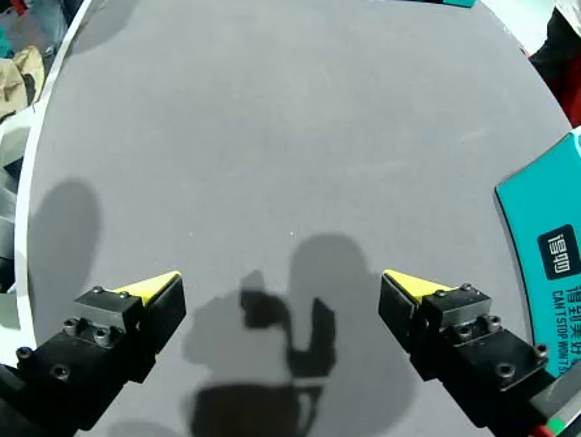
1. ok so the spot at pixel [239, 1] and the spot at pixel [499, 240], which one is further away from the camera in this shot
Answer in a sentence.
Of the spot at pixel [239, 1] and the spot at pixel [499, 240], the more remote from the camera is the spot at pixel [239, 1].
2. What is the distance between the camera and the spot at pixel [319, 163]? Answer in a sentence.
Along the camera's viewing axis, the spot at pixel [319, 163] is 0.284 m out.
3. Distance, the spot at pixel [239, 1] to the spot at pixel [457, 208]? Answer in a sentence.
The straight-line distance between the spot at pixel [239, 1] and the spot at pixel [457, 208] is 0.468 m.
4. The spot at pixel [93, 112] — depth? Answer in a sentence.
Looking through the camera, the spot at pixel [93, 112] is about 0.298 m away.
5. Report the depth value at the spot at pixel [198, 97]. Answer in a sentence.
Seen from the camera, the spot at pixel [198, 97] lies at a depth of 0.304 m.
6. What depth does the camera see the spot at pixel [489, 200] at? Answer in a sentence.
Relative to the camera, the spot at pixel [489, 200] sits at a depth of 0.277 m.
